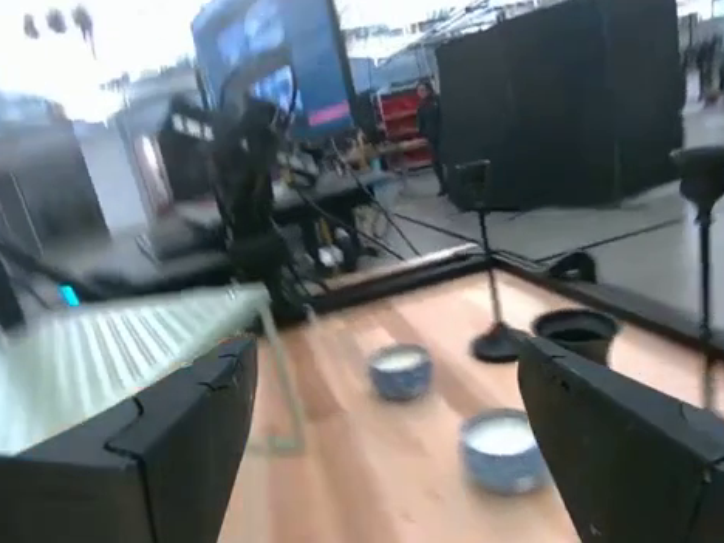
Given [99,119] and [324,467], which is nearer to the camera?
[324,467]

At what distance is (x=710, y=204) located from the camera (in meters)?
0.30

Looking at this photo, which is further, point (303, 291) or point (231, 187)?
point (303, 291)

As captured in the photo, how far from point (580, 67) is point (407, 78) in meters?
1.39

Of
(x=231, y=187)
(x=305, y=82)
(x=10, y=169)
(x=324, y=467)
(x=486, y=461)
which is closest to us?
(x=486, y=461)

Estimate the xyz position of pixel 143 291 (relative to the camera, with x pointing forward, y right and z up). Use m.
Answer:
(0.976, -0.435, -0.040)

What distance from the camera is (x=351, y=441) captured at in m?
0.44

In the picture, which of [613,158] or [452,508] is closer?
[452,508]

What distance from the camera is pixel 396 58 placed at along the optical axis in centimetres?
437.7

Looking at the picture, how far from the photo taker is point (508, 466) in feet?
1.09

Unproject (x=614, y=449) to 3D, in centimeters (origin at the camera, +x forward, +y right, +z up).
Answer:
(7.6, 3.8, -2.7)

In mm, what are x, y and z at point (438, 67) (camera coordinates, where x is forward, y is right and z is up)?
(4206, 637, 1710)

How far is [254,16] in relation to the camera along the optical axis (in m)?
1.15

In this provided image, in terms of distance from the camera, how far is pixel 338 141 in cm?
102.5

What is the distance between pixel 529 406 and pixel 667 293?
108.87 inches

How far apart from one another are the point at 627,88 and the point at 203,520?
450.3 cm

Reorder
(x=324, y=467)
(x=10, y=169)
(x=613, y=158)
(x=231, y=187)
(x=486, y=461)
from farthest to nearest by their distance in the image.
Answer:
(x=613, y=158) → (x=10, y=169) → (x=231, y=187) → (x=324, y=467) → (x=486, y=461)

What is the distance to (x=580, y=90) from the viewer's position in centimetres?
389.8

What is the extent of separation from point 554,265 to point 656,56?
4014 millimetres

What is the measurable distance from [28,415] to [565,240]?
12.256ft

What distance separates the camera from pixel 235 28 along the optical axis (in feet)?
4.01

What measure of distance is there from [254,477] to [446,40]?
4344 millimetres

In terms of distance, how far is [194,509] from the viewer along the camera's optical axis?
7.3 centimetres
